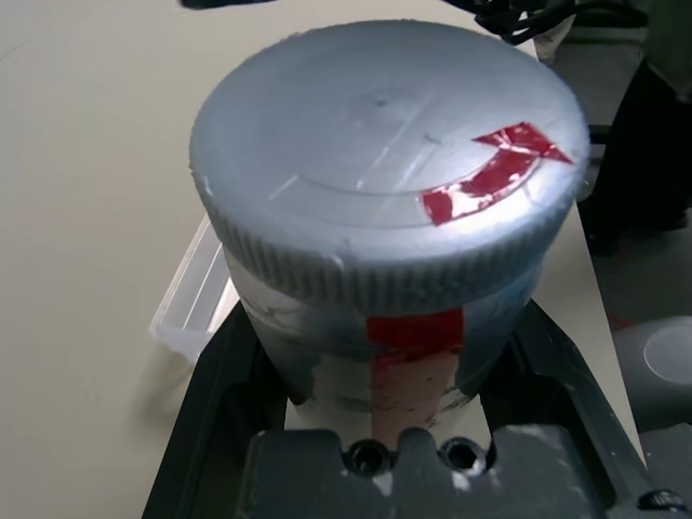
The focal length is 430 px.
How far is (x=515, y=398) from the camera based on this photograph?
8.5 centimetres

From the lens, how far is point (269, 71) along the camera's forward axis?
0.069 m

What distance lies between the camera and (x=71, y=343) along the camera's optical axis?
0.811 ft

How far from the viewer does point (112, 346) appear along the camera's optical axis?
0.248 m

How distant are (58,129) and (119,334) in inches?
9.06

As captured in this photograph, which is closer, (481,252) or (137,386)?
(481,252)

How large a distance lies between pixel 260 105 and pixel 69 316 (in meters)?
0.254

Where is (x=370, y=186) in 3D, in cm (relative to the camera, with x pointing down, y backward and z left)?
(-1.0, -5.6, -0.3)

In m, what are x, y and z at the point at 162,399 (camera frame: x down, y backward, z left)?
(0.075, -0.232, 0.101)

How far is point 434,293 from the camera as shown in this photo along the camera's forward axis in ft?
0.182

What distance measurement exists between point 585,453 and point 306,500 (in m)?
0.046

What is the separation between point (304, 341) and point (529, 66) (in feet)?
0.186

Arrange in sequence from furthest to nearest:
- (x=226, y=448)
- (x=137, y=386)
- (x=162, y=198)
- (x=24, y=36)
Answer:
(x=24, y=36) > (x=162, y=198) > (x=137, y=386) > (x=226, y=448)

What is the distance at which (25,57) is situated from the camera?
439mm

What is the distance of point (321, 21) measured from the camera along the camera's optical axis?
1.823 feet

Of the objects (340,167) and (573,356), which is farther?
(573,356)

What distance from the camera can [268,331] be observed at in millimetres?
73

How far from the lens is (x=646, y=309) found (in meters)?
1.067

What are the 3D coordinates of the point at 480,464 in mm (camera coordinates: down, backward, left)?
(29, -60, -19)

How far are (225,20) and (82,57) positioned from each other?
0.583 ft

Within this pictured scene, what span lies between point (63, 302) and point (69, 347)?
0.113ft

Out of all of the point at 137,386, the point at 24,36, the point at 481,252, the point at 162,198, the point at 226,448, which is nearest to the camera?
the point at 481,252

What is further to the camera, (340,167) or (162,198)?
(162,198)
